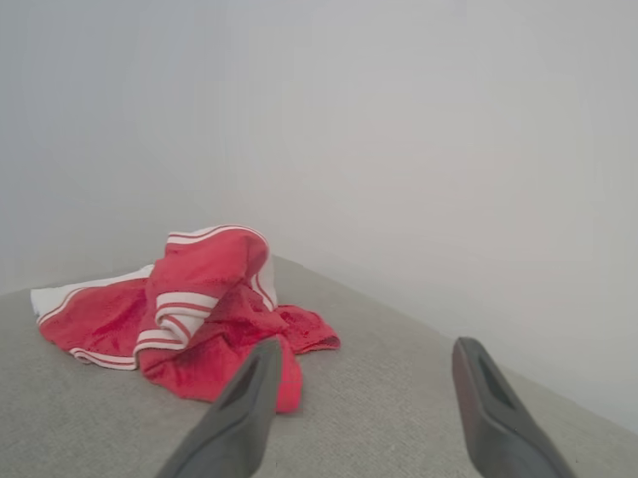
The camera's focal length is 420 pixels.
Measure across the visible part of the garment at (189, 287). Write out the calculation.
Actual span ≈ 13.1 cm
Edge pixels: (174, 393), (198, 230)
Span in pixels = √((198 - 174)² + (393 - 230)²) = 165 px
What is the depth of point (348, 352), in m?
0.39
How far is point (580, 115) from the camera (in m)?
0.40
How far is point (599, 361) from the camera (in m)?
0.45
